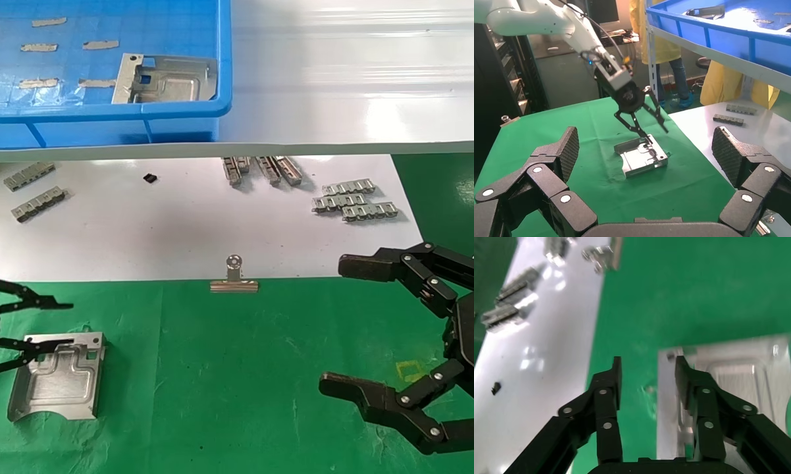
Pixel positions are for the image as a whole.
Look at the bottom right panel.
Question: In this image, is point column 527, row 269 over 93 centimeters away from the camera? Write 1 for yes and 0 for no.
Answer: 0

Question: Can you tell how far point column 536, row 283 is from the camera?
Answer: 48.4 centimeters

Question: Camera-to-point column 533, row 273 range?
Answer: 49.3 centimeters

